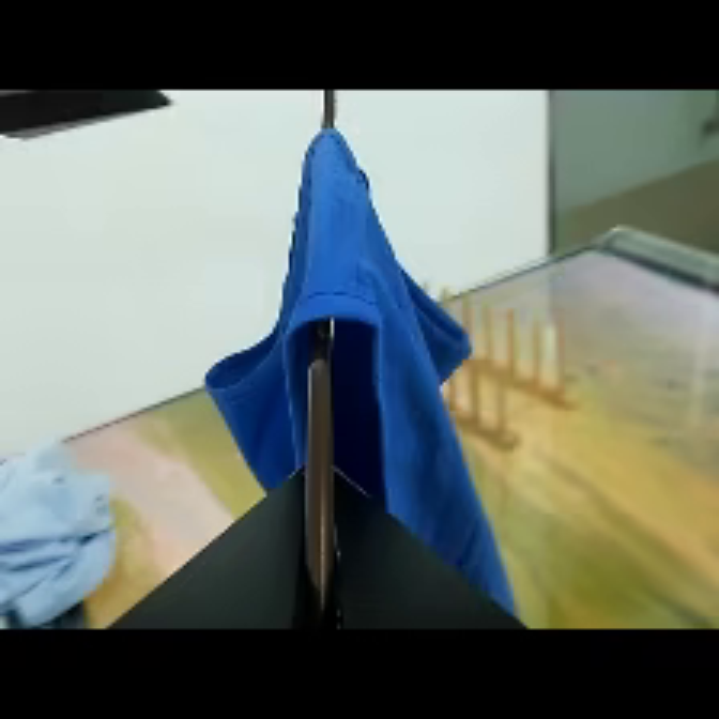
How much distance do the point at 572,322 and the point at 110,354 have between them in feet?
2.249

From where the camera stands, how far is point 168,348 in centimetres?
111.8

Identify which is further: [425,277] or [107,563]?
[425,277]

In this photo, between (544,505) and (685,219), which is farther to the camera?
(685,219)

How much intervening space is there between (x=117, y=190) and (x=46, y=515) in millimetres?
451

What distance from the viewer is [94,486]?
0.875 m

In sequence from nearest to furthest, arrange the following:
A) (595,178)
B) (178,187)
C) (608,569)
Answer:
(608,569)
(178,187)
(595,178)

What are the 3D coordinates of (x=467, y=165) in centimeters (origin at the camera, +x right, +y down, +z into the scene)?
(25.2, -37.7, 119.8)

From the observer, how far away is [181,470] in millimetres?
957

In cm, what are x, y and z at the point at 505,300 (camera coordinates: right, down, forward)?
(31.7, -15.9, 120.9)

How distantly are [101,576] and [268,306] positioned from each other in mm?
517

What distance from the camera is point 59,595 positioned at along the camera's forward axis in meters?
0.757

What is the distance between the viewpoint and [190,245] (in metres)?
1.066

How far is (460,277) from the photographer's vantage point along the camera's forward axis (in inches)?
50.75

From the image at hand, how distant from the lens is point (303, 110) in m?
1.046

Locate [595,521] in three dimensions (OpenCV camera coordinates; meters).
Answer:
(0.281, 0.124, 0.733)

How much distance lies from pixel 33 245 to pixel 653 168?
1.549 m

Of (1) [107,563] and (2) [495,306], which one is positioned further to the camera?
(2) [495,306]

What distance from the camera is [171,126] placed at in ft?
3.242

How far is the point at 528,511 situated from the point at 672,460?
0.563 feet

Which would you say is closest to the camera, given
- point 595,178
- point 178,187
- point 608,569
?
point 608,569

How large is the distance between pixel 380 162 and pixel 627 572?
0.724m

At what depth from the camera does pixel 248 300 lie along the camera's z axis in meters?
1.135
